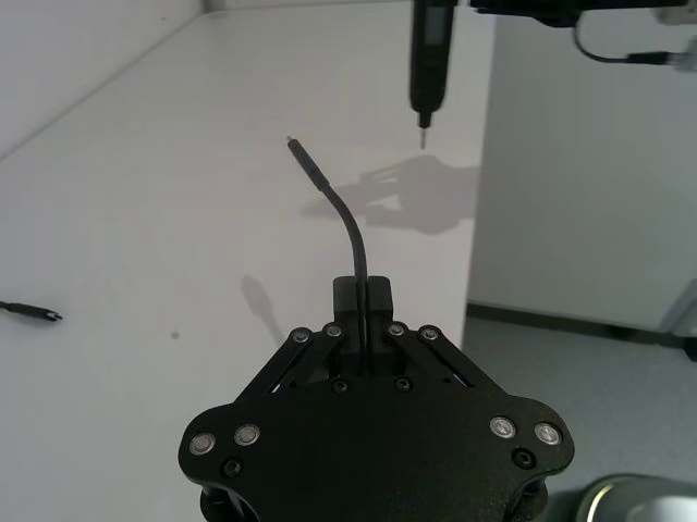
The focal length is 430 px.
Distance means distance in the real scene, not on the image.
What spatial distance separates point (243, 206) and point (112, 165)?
0.572ft

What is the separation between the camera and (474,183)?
371 mm

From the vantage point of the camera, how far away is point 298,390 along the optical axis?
0.113 meters

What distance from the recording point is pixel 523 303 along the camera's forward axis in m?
1.054

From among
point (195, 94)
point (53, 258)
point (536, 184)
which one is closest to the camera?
point (53, 258)

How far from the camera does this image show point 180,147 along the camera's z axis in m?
0.459

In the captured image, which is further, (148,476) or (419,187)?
(419,187)

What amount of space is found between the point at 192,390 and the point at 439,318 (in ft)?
0.524

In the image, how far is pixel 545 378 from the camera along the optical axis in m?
0.990

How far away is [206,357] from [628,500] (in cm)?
84.3

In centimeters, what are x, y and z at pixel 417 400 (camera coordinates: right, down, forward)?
(1.8, 3.5, 10.7)

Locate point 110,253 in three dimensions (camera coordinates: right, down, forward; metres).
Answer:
(-0.192, -0.007, 0.345)

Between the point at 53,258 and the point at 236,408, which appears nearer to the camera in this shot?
the point at 236,408

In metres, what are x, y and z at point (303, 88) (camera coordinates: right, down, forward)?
(-0.055, -0.219, 0.536)

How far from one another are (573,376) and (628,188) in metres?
0.447

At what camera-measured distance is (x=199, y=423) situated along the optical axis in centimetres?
10.6

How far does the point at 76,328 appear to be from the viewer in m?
0.295

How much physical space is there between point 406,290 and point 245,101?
358 mm

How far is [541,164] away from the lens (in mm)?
809

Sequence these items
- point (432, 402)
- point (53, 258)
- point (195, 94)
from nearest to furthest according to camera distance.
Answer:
point (432, 402)
point (53, 258)
point (195, 94)

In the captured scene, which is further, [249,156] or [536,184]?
[536,184]

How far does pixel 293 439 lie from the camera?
9.9 cm

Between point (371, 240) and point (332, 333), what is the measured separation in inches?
7.43
